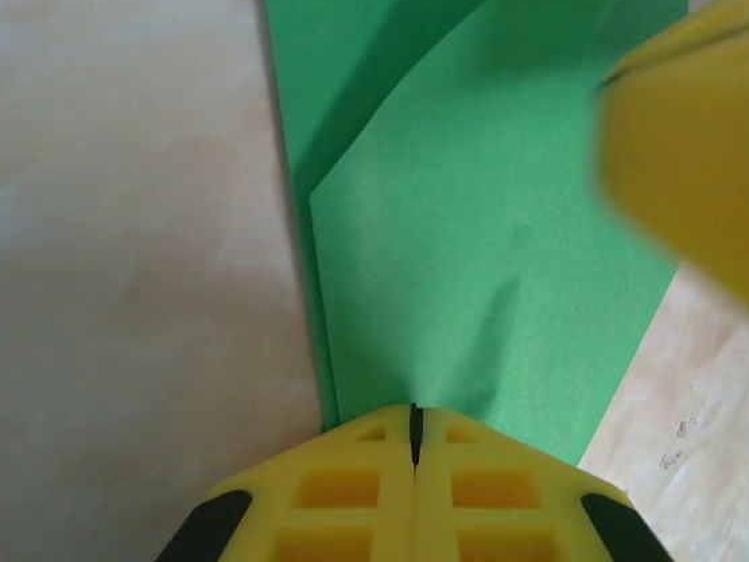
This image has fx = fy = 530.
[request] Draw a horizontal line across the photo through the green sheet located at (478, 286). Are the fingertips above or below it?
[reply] below
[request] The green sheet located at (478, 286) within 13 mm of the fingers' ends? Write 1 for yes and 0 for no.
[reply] 0
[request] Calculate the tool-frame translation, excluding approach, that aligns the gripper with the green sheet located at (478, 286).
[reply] 11 mm right, then 22 mm up
